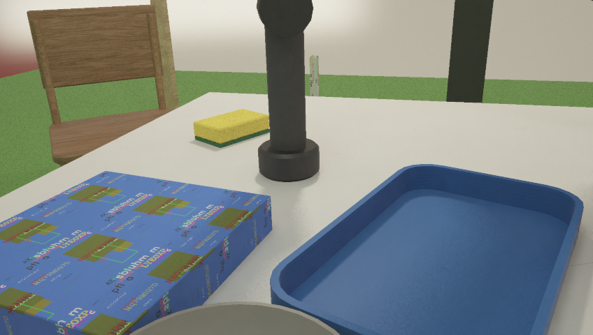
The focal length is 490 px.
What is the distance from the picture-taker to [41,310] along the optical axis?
30.7 centimetres

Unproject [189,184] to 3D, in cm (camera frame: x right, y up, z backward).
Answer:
(-10.7, -1.7, -48.8)

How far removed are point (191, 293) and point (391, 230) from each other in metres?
0.199

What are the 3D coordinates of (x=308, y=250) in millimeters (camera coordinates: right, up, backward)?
(10, -65, -383)

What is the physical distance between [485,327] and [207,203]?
25.0 centimetres

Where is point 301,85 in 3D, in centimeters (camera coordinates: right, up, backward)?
(0.6, 9.4, -56.0)

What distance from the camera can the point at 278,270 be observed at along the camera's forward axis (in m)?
0.353

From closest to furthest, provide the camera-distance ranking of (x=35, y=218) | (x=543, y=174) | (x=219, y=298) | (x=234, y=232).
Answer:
(x=219, y=298) → (x=234, y=232) → (x=35, y=218) → (x=543, y=174)

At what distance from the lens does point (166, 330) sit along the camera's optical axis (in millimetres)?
297

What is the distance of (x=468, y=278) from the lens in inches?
15.12

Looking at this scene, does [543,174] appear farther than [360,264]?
Yes

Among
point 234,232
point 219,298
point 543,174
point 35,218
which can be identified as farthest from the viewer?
point 543,174

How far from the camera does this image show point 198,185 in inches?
19.05

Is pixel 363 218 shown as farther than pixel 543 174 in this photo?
No

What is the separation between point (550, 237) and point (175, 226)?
13.00 inches

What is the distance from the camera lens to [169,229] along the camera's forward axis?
15.83 inches

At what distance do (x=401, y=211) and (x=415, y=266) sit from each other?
10.1 centimetres

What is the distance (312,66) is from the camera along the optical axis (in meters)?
2.399

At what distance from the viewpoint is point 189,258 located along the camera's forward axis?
0.359 m

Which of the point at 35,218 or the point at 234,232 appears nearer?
the point at 234,232

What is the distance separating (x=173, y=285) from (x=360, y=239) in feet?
0.599

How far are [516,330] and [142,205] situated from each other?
1.048ft

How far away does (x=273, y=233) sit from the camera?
0.466 metres
